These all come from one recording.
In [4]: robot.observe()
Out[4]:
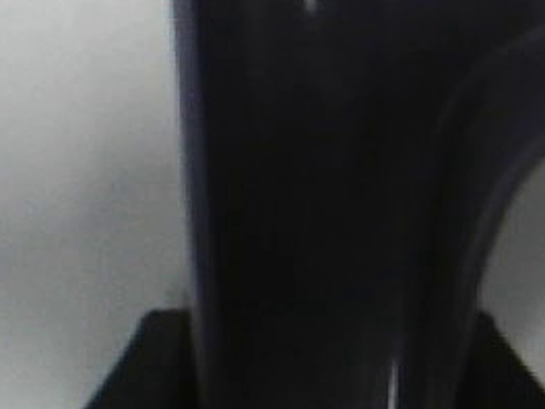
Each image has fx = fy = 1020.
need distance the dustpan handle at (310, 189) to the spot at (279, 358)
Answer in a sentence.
I get 2 centimetres.
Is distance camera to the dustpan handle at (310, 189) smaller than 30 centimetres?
yes
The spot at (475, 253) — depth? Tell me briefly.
Around 11 centimetres.
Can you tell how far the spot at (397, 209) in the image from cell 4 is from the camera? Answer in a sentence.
It's 11 centimetres away.
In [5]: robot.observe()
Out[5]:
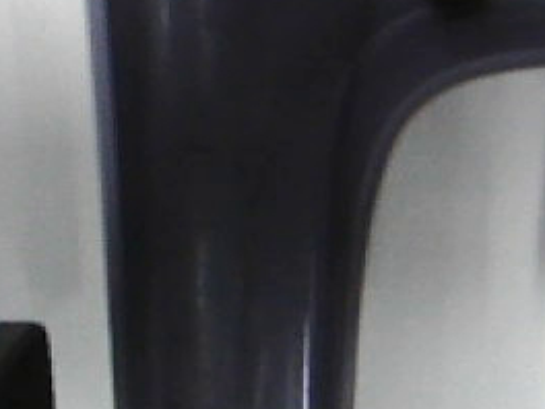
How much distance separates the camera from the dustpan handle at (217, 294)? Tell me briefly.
14 centimetres from the camera.
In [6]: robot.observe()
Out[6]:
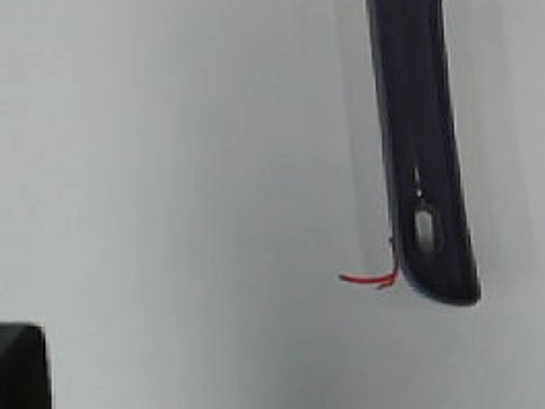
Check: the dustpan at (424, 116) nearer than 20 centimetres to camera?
no
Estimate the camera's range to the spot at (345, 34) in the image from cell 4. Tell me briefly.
10 centimetres, roughly.
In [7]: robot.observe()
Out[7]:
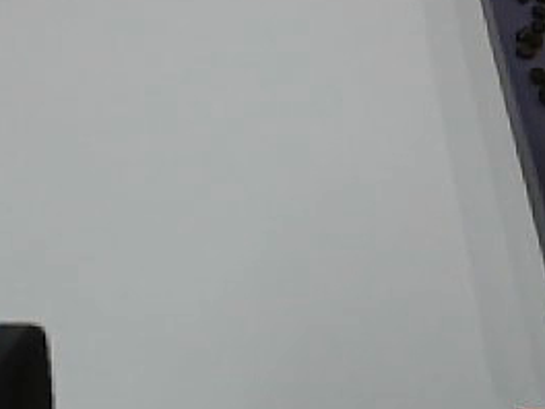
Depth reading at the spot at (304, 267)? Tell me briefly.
43 centimetres from the camera.
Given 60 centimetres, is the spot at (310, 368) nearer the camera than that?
yes
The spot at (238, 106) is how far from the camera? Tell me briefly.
About 49 centimetres.
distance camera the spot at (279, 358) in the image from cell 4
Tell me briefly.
Estimated at 12 centimetres.
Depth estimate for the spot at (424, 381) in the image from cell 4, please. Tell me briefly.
Approximately 11 centimetres.
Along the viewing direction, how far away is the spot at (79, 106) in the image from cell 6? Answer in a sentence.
The spot at (79, 106) in the image from cell 6 sits about 42 centimetres away.
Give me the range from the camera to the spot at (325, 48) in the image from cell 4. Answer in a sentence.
It's about 10 centimetres away.
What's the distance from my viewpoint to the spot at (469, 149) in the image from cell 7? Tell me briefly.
About 46 centimetres.
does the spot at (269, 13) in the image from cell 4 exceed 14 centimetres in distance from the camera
no
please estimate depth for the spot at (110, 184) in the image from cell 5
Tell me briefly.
Roughly 13 centimetres from the viewpoint.
